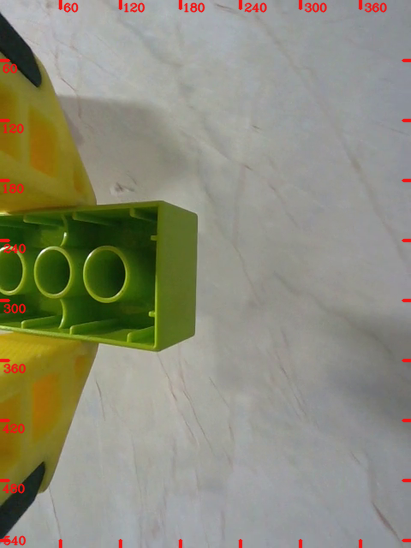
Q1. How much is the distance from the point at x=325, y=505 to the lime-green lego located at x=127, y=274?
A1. 12 cm

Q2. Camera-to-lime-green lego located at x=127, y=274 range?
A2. 7 cm

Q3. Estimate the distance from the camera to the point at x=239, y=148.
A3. 13 cm

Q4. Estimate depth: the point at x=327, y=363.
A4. 12 cm

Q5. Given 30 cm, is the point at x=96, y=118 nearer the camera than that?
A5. Yes

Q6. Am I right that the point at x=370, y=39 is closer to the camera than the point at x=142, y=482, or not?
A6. Yes

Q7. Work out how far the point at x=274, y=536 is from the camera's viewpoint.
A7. 13 cm

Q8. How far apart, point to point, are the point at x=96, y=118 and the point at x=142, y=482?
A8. 16 cm

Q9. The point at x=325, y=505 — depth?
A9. 12 cm

